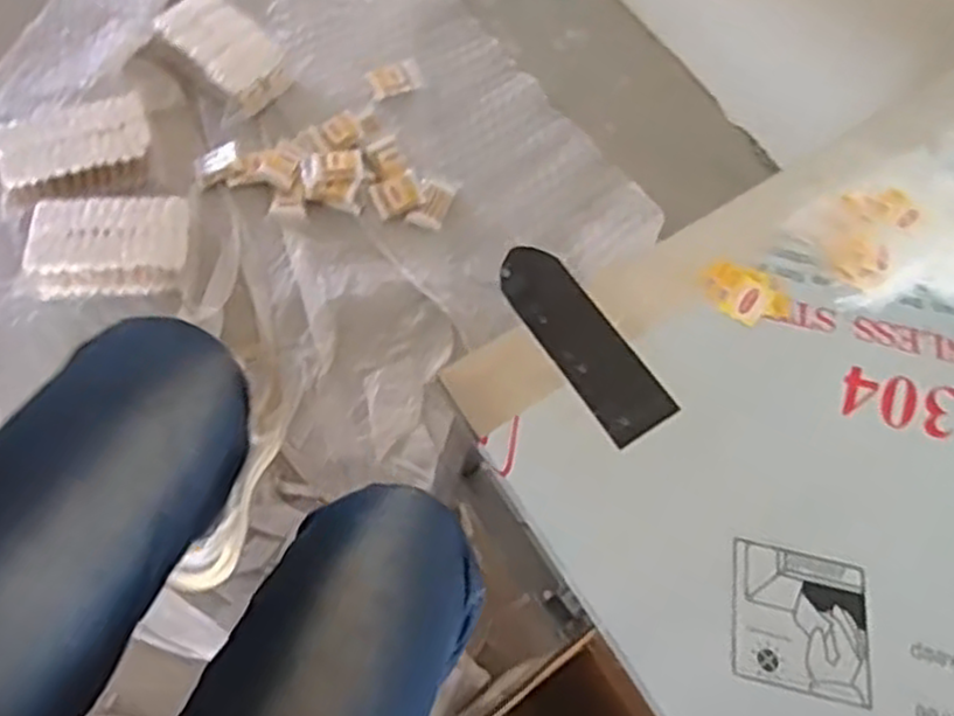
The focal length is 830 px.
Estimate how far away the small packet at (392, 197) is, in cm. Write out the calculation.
Endpoints: (373, 204), (420, 185)
Physical size ≈ 7.6 cm
Apparent size = √((420 - 373)² + (204 - 185)²) = 51 px
Distance = focal length × physical size / apparent size = 830 × 7.6 / 51 = 123.7 cm
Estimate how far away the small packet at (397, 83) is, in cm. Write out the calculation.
Endpoints: (369, 87), (419, 71)
Physical size ≈ 8.5 cm
Apparent size = √((419 - 369)² + (87 - 71)²) = 52 px
Distance = focal length × physical size / apparent size = 830 × 8.5 / 52 = 135.7 cm
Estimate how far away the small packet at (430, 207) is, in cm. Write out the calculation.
Endpoints: (442, 181), (421, 228)
Physical size ≈ 7.7 cm
Apparent size = √((442 - 421)² + (228 - 181)²) = 51 px
Distance = focal length × physical size / apparent size = 830 × 7.7 / 51 = 125.3 cm
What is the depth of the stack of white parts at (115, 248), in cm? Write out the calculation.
Endpoints: (24, 249), (189, 246)
Physical size ≈ 22.4 cm
Apparent size = √((189 - 24)² + (249 - 246)²) = 165 px
Distance = focal length × physical size / apparent size = 830 × 22.4 / 165 = 112.7 cm
